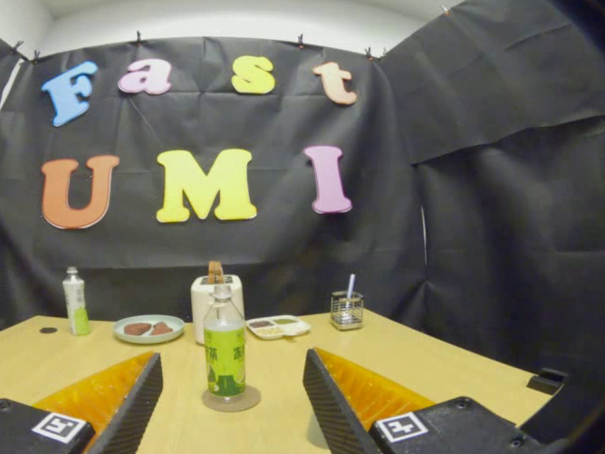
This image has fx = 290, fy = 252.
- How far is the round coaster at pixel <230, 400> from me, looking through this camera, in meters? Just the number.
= 0.361
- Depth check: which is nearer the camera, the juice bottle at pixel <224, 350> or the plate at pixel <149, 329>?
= juice bottle
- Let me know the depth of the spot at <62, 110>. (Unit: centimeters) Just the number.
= 77.7
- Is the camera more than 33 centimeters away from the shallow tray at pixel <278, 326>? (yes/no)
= Yes.
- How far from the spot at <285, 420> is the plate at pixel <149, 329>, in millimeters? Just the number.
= 534
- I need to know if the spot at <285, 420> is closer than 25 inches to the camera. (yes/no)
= Yes.
